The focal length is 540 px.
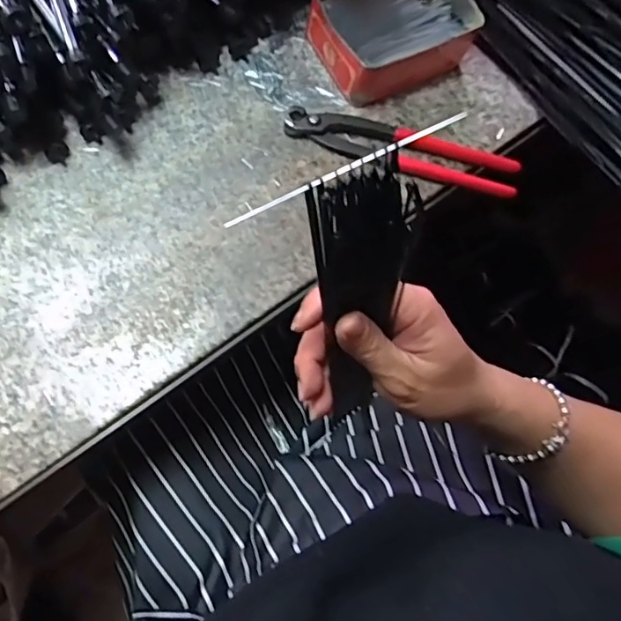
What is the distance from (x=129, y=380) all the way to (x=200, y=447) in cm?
16.8

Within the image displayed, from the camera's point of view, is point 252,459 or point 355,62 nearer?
point 355,62

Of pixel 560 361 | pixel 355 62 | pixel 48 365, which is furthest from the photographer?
pixel 560 361

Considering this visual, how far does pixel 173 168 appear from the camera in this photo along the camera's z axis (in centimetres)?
44.6

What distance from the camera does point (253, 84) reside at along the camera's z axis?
0.483m

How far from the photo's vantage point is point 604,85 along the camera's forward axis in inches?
20.34

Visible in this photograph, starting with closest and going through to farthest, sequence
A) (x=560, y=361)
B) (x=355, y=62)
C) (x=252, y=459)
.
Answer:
(x=355, y=62), (x=252, y=459), (x=560, y=361)

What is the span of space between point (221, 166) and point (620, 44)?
1.176 feet

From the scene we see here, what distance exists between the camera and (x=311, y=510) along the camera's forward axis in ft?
1.602

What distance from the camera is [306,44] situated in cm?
50.4

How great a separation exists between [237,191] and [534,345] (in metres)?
0.881

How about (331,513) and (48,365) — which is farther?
(331,513)

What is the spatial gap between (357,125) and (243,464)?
344 millimetres

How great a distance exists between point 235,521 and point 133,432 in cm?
12.8

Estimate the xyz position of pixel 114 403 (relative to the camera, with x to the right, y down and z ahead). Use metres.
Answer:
(-0.149, 0.069, 0.381)

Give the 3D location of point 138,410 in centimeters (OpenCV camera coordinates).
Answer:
(-13.4, 7.5, 38.9)

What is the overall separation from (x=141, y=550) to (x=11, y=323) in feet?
0.800

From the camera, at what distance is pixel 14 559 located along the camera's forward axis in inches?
28.34

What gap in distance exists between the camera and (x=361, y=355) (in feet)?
0.929

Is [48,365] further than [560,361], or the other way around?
[560,361]

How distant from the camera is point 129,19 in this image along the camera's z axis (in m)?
0.382

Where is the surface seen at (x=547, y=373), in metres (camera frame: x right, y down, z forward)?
(0.441, 0.122, 1.166)

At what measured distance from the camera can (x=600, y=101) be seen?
0.509m
